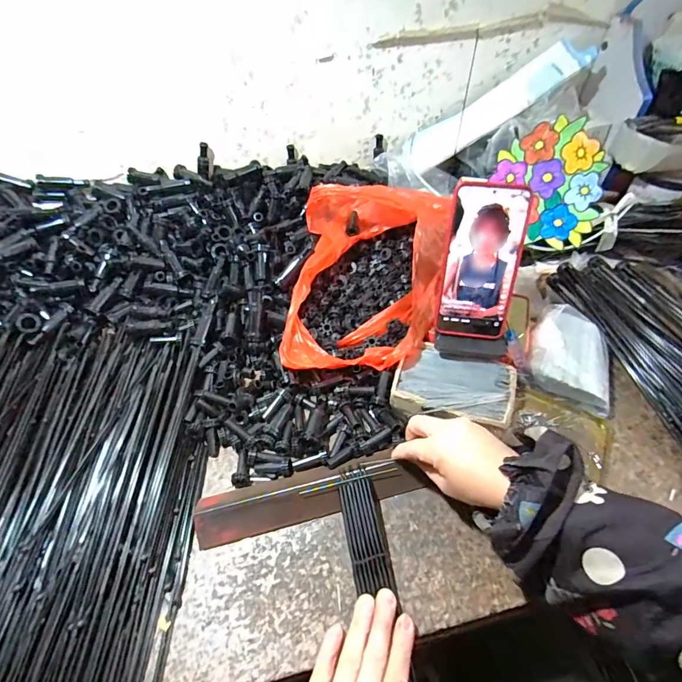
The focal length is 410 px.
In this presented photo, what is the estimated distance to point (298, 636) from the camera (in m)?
0.345

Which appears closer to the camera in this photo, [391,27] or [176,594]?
[176,594]

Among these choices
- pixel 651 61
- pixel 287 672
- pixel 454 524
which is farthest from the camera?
pixel 651 61

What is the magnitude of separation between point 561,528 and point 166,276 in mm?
548

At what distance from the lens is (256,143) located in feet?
2.186

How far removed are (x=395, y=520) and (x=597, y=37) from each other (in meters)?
0.820

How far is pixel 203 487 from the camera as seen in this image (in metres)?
0.428

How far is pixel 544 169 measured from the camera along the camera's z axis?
58.2cm

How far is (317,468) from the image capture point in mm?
434

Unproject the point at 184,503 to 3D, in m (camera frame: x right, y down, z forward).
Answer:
(-0.155, 0.161, 0.410)

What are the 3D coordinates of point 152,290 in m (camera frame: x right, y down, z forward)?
(-0.266, -0.071, 0.583)

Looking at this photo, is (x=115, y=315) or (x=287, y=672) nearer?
(x=287, y=672)

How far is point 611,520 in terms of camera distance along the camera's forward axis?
0.295 metres

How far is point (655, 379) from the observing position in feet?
1.573

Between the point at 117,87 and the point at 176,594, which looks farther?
the point at 117,87

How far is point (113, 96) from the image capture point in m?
0.597

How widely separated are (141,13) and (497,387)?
25.99 inches

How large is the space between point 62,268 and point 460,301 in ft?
1.766

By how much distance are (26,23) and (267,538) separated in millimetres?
685

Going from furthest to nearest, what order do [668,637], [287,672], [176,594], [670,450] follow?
[670,450] > [176,594] > [287,672] > [668,637]

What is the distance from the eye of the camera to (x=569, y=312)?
1.676 ft

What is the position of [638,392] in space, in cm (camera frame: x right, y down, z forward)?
(34.8, 6.0, 48.3)

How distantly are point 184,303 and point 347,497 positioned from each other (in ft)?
1.157
